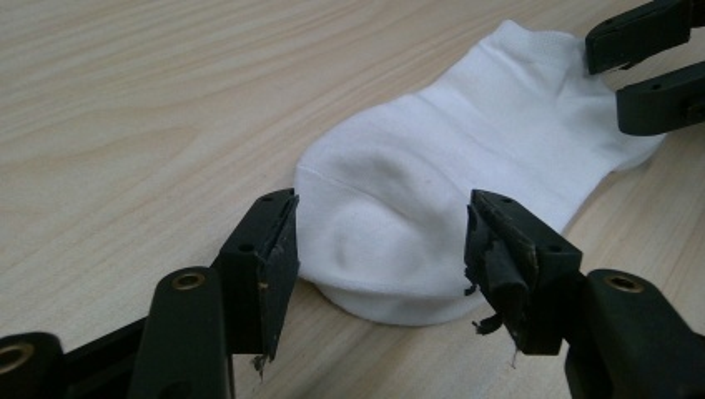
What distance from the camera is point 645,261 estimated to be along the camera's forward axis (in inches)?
5.57

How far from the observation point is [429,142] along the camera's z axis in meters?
0.134

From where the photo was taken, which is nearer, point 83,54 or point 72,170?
point 72,170

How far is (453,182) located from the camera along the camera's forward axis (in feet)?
0.394

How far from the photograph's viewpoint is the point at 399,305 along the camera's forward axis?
0.354 ft

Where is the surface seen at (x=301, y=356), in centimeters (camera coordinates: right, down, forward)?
(-1.4, 4.5, 10.2)

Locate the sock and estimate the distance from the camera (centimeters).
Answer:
(464, 175), 12.8 centimeters

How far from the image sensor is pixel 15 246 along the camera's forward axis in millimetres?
104

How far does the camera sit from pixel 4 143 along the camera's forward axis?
0.121m

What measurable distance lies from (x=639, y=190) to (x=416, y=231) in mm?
128

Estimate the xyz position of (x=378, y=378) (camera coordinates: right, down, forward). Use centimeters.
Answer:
(0.7, 5.1, 10.3)

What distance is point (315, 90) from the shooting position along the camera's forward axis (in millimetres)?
160

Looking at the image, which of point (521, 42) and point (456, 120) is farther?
point (521, 42)

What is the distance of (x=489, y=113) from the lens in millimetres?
161

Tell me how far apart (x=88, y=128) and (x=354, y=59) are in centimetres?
11.6

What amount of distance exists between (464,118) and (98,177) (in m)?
0.141

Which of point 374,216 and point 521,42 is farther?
point 521,42

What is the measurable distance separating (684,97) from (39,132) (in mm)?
236
